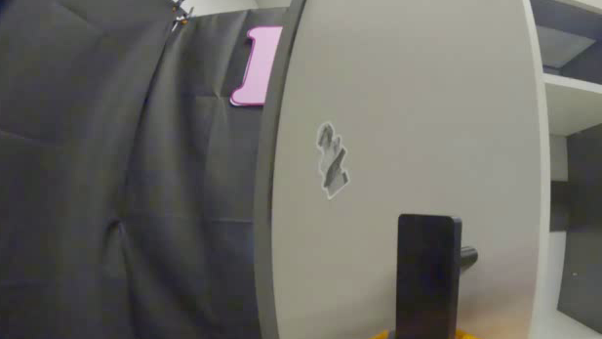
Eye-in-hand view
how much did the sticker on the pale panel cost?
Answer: the photo doesn't show what the sticker cost, so i can't tell.
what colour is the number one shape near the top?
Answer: it's pink.
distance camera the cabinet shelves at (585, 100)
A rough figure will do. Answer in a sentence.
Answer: Its depth is about 292 millimeters.
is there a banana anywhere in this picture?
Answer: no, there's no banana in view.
